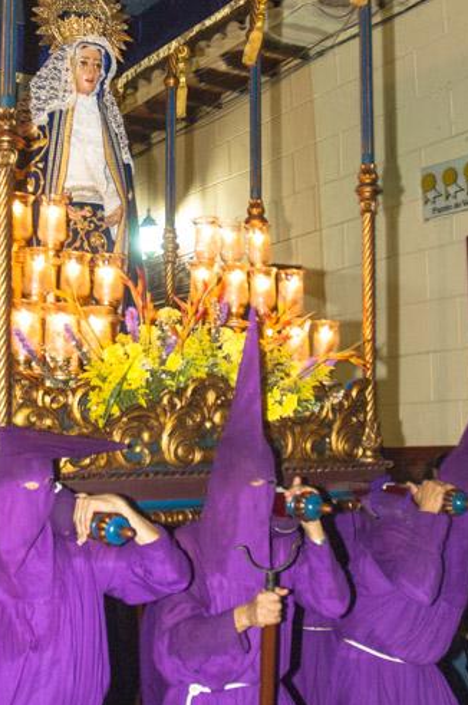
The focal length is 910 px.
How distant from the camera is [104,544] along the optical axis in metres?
2.91

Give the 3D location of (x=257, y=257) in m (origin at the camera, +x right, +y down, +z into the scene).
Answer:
(0.14, -0.56, 5.45)

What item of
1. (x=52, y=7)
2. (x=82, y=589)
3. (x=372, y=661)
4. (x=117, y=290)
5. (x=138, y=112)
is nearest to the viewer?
(x=82, y=589)

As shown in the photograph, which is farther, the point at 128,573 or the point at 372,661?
the point at 372,661

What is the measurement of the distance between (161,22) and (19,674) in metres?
5.21

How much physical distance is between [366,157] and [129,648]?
12.2 feet

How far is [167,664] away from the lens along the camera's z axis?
3151mm

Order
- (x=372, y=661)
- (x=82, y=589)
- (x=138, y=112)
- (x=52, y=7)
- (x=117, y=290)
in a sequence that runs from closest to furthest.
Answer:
(x=82, y=589) → (x=372, y=661) → (x=117, y=290) → (x=52, y=7) → (x=138, y=112)

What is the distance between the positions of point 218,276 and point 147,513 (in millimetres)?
1847

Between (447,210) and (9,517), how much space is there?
585 cm

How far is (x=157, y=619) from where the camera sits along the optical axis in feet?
10.9

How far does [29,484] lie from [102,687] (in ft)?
2.29

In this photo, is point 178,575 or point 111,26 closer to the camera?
point 178,575

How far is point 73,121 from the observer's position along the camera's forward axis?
17.7 feet

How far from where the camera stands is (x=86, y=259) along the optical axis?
475 centimetres

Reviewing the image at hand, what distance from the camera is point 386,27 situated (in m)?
8.28

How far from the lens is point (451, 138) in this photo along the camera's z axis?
7.68 meters

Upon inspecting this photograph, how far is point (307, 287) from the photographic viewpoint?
29.6 ft

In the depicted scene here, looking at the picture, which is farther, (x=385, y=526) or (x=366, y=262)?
(x=366, y=262)

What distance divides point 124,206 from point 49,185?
0.47 meters

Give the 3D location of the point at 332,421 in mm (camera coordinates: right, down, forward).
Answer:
(469, 332, 4387)

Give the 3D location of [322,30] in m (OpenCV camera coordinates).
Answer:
(0.83, -3.06, 8.76)

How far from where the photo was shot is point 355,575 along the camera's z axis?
357 centimetres
